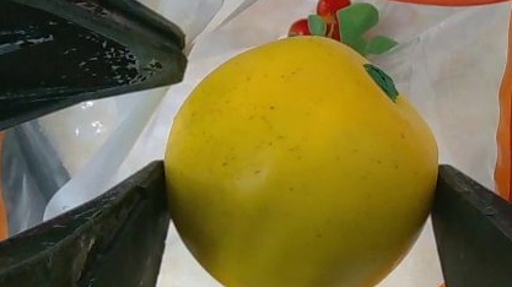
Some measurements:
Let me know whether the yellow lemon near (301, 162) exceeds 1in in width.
yes
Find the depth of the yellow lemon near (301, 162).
roughly 4.3in
